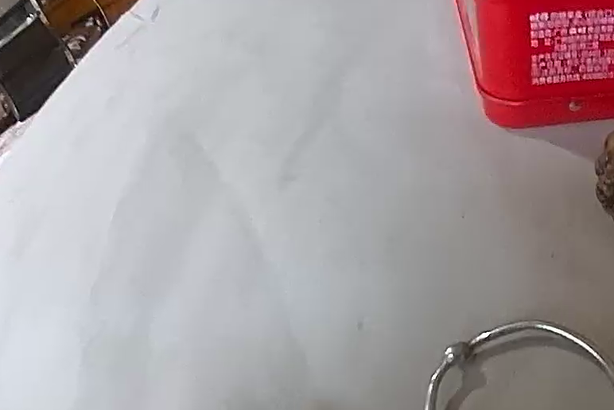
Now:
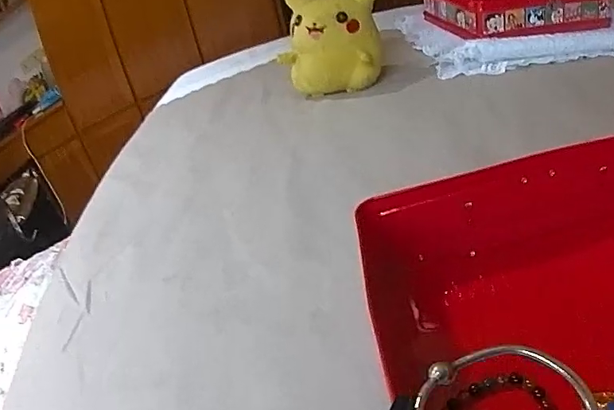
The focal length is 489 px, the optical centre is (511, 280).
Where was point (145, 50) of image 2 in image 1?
out of view
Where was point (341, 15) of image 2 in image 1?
out of view
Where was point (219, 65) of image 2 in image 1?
out of view
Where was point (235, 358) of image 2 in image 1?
[295, 4]
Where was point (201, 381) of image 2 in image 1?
[256, 21]
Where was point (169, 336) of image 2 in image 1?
[232, 8]
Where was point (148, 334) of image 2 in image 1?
[211, 12]
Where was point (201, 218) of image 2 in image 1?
out of view
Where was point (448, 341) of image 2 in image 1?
out of view
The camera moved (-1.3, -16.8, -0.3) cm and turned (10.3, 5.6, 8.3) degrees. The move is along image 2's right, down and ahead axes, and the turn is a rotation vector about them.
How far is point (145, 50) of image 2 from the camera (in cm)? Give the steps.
Match in image 1: out of view, so can't triangulate
Depth by eye ≈ 142.8 cm
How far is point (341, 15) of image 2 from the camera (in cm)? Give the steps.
Match in image 1: out of view, so can't triangulate
Depth by eye ≈ 51.0 cm
